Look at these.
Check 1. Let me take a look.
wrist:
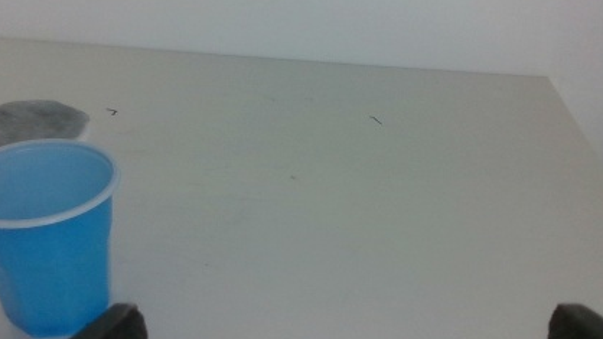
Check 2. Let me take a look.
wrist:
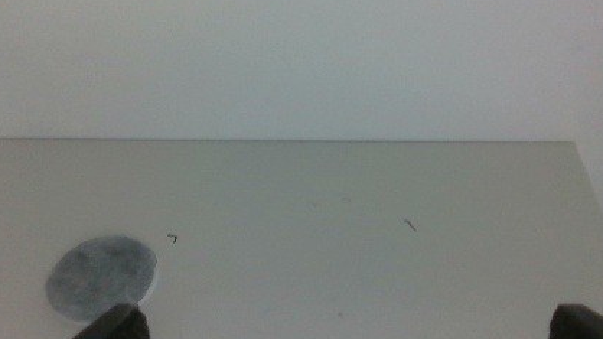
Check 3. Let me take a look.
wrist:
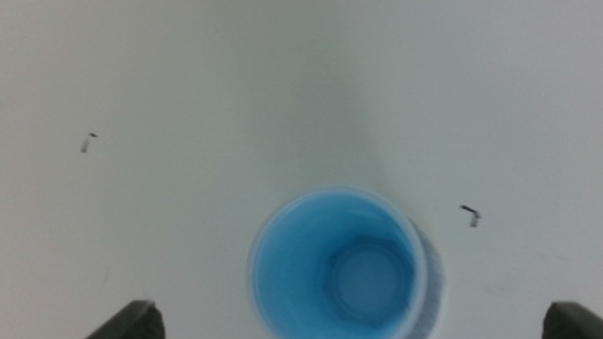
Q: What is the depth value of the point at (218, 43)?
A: about 0.373 m
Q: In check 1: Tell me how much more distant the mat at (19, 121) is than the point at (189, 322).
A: about 0.163 m
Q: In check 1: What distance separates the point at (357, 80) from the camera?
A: about 0.606 m
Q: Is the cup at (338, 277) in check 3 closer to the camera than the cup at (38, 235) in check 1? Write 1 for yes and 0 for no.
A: 0
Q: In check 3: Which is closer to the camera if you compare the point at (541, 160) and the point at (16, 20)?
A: the point at (541, 160)
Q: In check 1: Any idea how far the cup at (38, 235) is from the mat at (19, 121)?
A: about 0.250 m
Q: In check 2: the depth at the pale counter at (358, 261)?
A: about 0.548 m
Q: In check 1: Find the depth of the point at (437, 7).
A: about 0.605 m
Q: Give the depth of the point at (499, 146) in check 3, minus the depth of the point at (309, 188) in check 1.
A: -0.107 m
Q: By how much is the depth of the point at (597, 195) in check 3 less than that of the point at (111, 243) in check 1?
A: 0.063 m
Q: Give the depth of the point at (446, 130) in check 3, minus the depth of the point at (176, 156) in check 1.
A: -0.126 m
